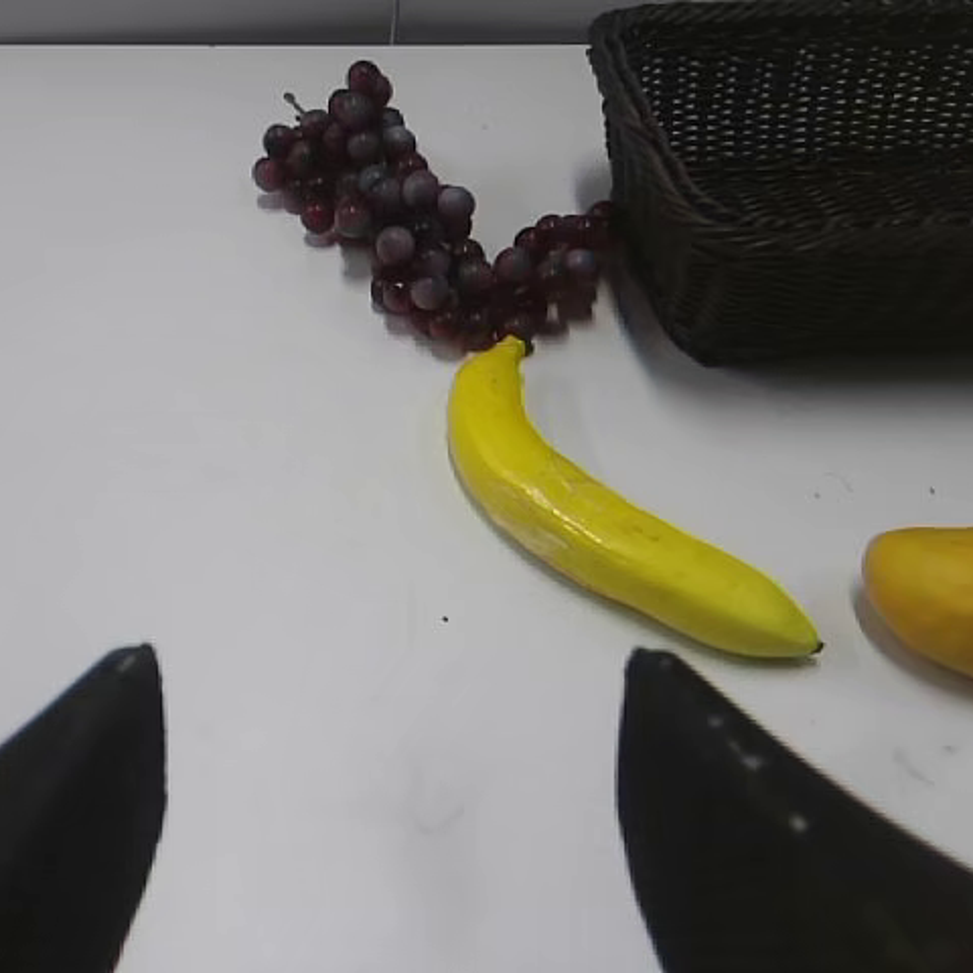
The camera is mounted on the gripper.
(1) How far sideways, vertically and forward or back is the grape located at x=396, y=244 from the tool tip (inches)?
Solution: right 0.3 inches / up 0.1 inches / forward 14.6 inches
